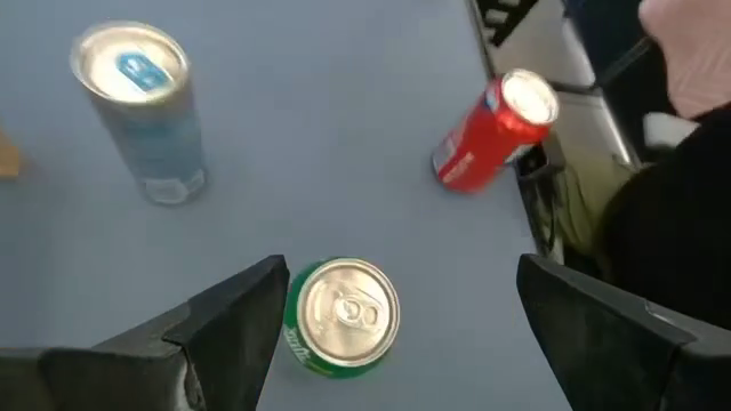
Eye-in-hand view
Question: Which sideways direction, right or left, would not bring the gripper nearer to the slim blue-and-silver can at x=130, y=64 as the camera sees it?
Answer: right

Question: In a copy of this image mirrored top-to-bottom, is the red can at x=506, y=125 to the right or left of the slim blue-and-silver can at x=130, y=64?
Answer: right

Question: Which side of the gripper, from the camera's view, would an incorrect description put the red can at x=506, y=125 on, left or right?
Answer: left

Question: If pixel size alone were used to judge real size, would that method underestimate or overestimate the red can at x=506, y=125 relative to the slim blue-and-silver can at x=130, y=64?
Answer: underestimate

